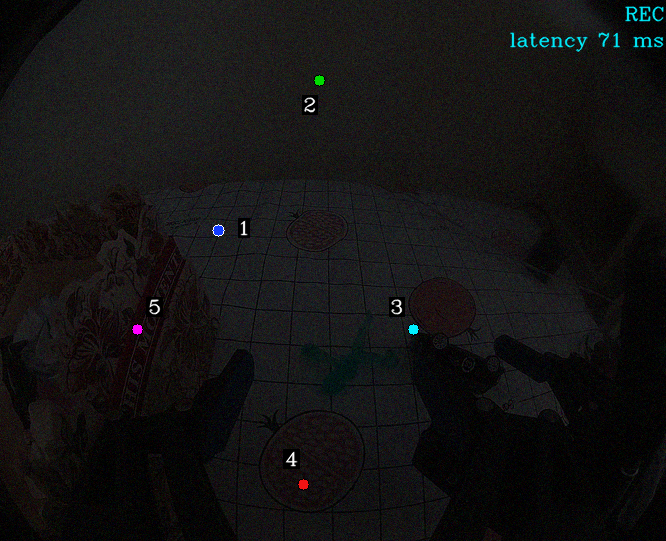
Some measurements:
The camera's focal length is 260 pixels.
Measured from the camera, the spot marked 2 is 26.5 centimeters away.
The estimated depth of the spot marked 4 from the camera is 11.8 centimeters.
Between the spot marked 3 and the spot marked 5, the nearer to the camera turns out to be the spot marked 5.
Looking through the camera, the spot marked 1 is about 25.4 centimeters away.
